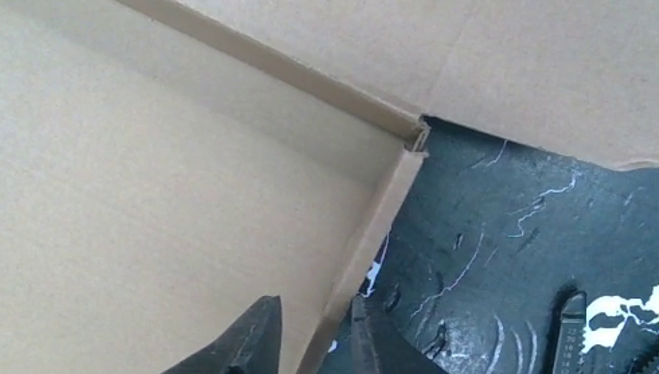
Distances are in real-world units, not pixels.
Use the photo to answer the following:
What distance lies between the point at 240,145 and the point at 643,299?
0.15 m

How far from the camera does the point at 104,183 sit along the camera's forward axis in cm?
21.5

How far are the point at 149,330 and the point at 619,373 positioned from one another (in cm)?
17.1

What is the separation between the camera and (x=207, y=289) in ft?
0.70

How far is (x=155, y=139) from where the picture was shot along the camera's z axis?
0.21 meters

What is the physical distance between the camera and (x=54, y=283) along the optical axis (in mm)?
222

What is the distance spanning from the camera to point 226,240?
0.688ft

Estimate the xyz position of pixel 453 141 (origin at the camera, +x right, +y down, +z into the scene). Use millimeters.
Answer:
(42, -15, 197)

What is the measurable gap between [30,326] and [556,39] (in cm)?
21.8

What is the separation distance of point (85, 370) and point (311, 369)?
0.300 feet

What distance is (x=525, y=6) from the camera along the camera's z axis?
18.7 cm

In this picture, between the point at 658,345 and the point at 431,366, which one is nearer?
the point at 431,366

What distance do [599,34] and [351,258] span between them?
0.11m

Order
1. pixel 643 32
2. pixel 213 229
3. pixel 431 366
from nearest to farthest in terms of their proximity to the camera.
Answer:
1. pixel 431 366
2. pixel 643 32
3. pixel 213 229

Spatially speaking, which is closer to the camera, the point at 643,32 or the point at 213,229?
the point at 643,32

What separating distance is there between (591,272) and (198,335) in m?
0.14

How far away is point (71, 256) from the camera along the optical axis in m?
0.22

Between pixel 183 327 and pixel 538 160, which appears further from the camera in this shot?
pixel 183 327

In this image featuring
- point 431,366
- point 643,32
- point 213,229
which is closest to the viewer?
point 431,366

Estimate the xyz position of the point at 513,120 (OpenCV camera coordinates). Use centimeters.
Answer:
(5.9, -2.1, 19.0)

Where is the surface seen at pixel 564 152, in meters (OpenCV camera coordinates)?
(0.076, -0.011, 0.188)

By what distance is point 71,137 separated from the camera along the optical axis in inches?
8.46

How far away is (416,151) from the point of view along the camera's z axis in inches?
7.50
